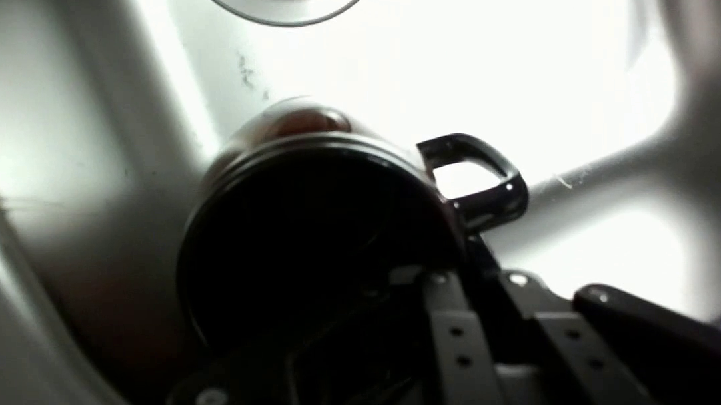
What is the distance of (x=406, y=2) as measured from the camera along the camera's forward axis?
266mm

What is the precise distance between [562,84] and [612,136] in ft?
0.153

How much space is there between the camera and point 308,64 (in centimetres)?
25.7

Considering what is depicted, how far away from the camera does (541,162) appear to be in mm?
294

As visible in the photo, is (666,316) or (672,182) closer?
(666,316)

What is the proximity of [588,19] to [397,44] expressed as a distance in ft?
0.385

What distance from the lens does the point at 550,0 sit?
0.284 metres

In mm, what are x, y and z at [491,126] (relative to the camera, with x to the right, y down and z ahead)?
(75, -44, 285)

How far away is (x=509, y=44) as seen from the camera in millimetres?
282

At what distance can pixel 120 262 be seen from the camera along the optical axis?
246 millimetres

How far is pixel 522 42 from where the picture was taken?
283mm

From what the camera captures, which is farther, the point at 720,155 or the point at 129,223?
the point at 720,155

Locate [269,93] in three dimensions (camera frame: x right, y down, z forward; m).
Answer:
(-0.047, -0.056, 0.254)

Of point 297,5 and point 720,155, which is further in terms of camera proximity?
point 720,155

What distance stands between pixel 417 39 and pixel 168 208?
160 millimetres

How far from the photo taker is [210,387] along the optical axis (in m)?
0.089

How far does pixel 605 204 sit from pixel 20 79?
322 millimetres

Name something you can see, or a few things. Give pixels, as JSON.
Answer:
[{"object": "cup", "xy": [321, 208]}]
